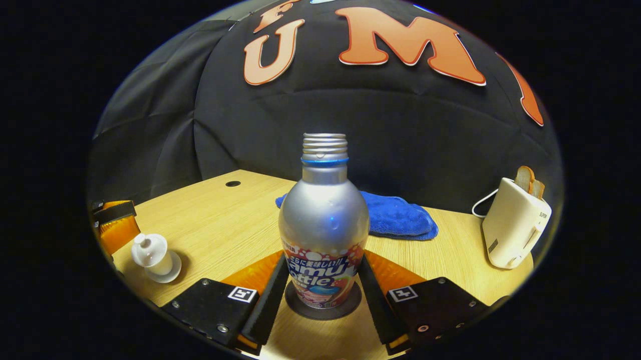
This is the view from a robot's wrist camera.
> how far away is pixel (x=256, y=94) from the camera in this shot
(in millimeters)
Roughly 345 millimeters from the viewpoint.
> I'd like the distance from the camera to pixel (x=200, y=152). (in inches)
I'd estimate 21.2 inches.
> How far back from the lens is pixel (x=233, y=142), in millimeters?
Roughly 472 millimeters.
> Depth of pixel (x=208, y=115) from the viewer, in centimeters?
That's 46.3 centimeters.
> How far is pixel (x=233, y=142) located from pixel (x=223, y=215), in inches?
Approximately 13.3 inches.
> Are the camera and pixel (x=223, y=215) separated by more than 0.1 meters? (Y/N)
Y
